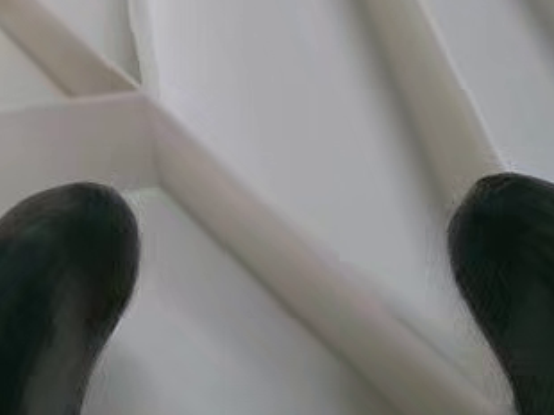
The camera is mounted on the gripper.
The distance from the camera to the spot at (265, 118) is 14 cm.
From the lens, the spot at (338, 142) is about 14 cm away.
Looking through the camera, the spot at (145, 106) is about 13 cm away.
